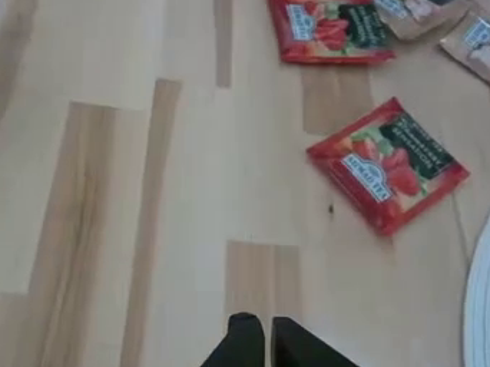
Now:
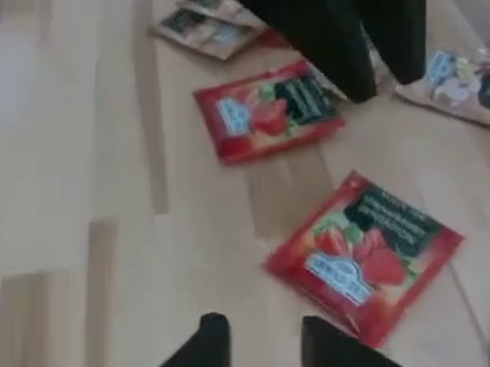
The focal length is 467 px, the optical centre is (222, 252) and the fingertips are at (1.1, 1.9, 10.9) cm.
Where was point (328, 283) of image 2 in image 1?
[358, 179]
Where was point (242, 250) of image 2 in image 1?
[290, 137]
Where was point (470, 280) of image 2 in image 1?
[466, 209]
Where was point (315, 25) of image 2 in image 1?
out of view
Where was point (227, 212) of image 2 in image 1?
[281, 103]
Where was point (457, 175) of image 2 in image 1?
[474, 126]
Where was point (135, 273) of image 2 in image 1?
[194, 132]
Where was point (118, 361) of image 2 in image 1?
[171, 206]
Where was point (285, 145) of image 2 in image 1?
[340, 61]
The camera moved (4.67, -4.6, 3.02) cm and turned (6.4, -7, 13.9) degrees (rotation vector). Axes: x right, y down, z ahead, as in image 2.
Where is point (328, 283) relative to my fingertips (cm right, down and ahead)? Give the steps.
Same point in image 1: (358, 179)
Lens distortion: small
With the camera's turn undone = (358, 179) rotated by (-6.4, 7, -13.9) degrees = (403, 191)
Disparity in y = 191 − 283 = -92 px
Pixels from centre = 191 − 252 = -61 px
Depth = (focal length × move down − pixels from centre × move ahead) / disparity = (467 × (-4.6) − (-61) × 3.02) / (-92) = (-2148.2 − (-184.22)) / (-92) = -1963.98 / (-92) = 21.3 cm
Right of the camera = (x − centre x) × depth / focal length = (328 − 222) × 21.3 / 467 = 4.8 cm
Down from the camera = (y − centre y) × depth / focal length = (283 − 252) × 21.3 / 467 = 1.4 cm
Offset = (right, down, depth) − fingertips = (4.8, 1.4, 21.3) − (1.1, 1.9, 10.9) = (3.7, -0.5, 10.4) cm
Is that point where the fingertips would close? no
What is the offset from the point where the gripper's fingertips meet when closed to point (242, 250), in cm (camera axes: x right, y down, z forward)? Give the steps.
Same point in image 1: (290, 137)
Lens distortion: small
With the camera's turn undone = (290, 137) rotated by (-6.4, 7, -13.9) degrees = (323, 169)
Disparity in x = 323 − 242 = 81 px
Pixels from centre = 323 − 222 = 101 px
Depth = (focal length × move right − pixels from centre × move ahead) / disparity = (467 × 4.67 − 101 × 3.02) / 81 = (2180.89 − 305.02) / 81 = 1875.87 / 81 = 23.2 cm
Right of the camera = (x − centre x) × depth / focal length = (242 − 222) × 23.2 / 467 = 1.0 cm
Down from the camera = (y − centre y) × depth / focal length = (250 − 252) × 23.2 / 467 = -0.1 cm
Offset = (right, down, depth) − fingertips = (1.0, -0.1, 23.2) − (1.1, 1.9, 10.9) = (-0.1, -2.0, 12.3) cm
Is that point where the fingertips would close? no
